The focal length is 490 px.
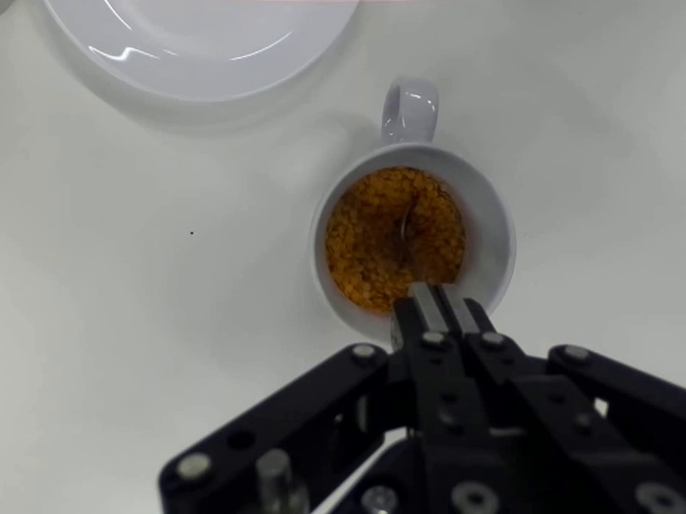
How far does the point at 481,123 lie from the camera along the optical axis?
30.2 cm

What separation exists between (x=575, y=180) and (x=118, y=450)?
1.101 feet

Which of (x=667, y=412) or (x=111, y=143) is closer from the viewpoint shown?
(x=667, y=412)

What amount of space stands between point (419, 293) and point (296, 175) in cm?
16.5

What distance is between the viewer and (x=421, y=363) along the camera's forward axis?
11.1 centimetres

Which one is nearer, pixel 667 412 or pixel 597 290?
pixel 667 412

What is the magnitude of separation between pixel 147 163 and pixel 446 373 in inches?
9.74

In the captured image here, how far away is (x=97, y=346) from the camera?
0.993ft

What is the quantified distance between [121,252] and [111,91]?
0.10 meters

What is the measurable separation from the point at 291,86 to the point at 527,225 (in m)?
0.17

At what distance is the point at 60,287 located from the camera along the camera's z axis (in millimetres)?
298

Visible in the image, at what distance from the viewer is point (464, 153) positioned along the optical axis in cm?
30.3

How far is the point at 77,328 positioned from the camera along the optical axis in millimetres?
301

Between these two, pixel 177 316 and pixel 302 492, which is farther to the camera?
pixel 177 316

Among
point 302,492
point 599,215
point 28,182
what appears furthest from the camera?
point 599,215

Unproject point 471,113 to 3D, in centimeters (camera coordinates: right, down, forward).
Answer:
(7.9, -8.8, 30.1)

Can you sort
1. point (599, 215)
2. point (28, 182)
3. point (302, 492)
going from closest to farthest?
point (302, 492)
point (28, 182)
point (599, 215)

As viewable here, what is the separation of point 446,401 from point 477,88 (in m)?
0.25

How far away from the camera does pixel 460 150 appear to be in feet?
0.99

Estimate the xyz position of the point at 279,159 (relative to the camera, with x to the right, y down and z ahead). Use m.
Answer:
(-0.039, -0.059, 0.297)

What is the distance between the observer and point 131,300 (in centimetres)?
30.1

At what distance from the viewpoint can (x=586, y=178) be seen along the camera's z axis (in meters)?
0.31

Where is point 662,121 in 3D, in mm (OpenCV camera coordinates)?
(198, -85, 306)
